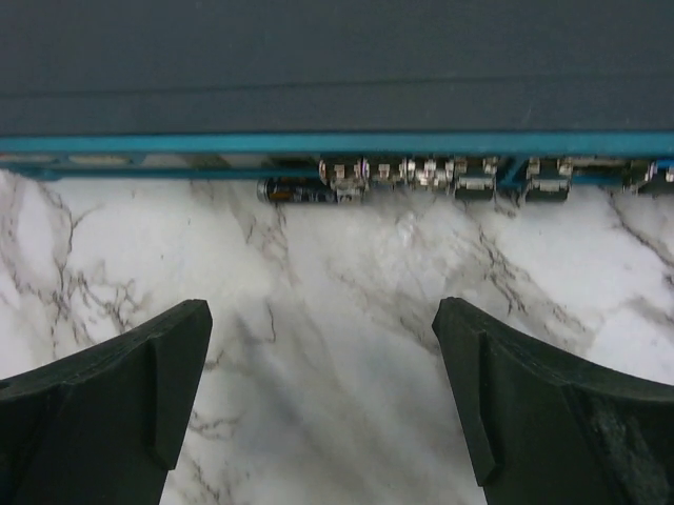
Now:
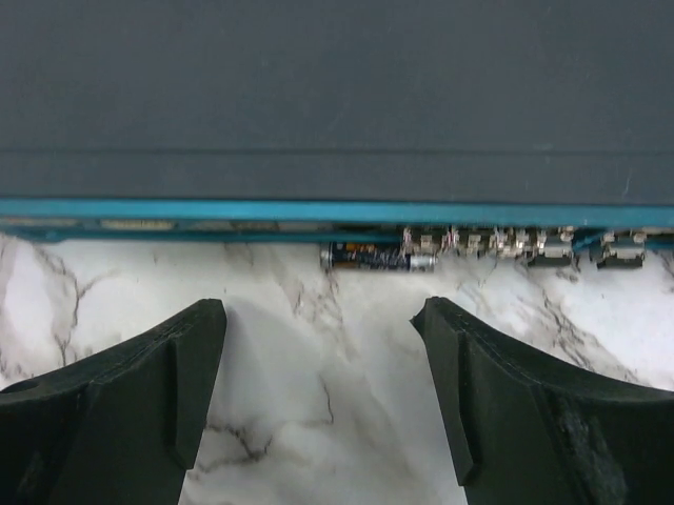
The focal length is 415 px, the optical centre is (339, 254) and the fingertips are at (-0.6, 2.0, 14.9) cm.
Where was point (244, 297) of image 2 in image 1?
[206, 227]
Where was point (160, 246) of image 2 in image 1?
[136, 183]
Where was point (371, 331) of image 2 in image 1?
[312, 261]
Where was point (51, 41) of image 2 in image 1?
out of view
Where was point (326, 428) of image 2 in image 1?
[269, 346]
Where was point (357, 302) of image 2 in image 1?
[302, 234]
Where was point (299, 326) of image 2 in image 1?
[251, 254]
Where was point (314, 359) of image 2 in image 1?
[263, 284]
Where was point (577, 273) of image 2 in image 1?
[516, 208]
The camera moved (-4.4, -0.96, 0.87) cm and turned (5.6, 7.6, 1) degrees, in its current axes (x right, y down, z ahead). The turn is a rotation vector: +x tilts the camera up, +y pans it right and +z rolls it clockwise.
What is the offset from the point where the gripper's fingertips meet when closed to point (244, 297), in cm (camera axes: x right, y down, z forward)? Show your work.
Match in image 1: (206, 227)
Lens distortion: small
Without the rotation = (206, 227) rotated by (-5.6, -7.6, -1) degrees = (142, 270)
Parallax in x = 142 - 244 = -102 px
Pixels from centre = 142 - 339 = -197 px
Depth = (focal length × move right - pixels from centre × move ahead) / parallax = (415 × (-4.4) - (-197) × 0.87) / (-102) = (-1826 - (-171.39)) / (-102) = -1654.61 / (-102) = 16.2 cm
Right of the camera = (x - centre x) × depth / focal length = (244 - 339) × 16.2 / 415 = -3.7 cm
Down from the camera = (y - centre y) × depth / focal length = (297 - 254) × 16.2 / 415 = 1.7 cm
Offset = (right, down, depth) - fingertips = (-3.7, 1.7, 16.2) - (-0.6, 2.0, 14.9) = (-3.1, -0.3, 1.3) cm
Between the fingers? maybe
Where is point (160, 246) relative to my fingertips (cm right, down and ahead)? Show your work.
Match in image 1: (136, 183)
Lens distortion: small
Without the rotation = (136, 183) rotated by (-5.6, -7.6, -1) degrees = (65, 225)
Parallax in x = 65 - 160 = -95 px
Pixels from centre = 65 - 339 = -274 px
Depth = (focal length × move right - pixels from centre × move ahead) / parallax = (415 × (-4.4) - (-274) × 0.87) / (-95) = (-1826 - (-238.38)) / (-95) = -1587.62 / (-95) = 16.7 cm
Right of the camera = (x - centre x) × depth / focal length = (160 - 339) × 16.7 / 415 = -7.2 cm
Down from the camera = (y - centre y) × depth / focal length = (246 - 254) × 16.7 / 415 = -0.3 cm
Offset = (right, down, depth) - fingertips = (-7.2, -0.3, 16.7) - (-0.6, 2.0, 14.9) = (-6.6, -2.3, 1.8) cm
Between the fingers? no
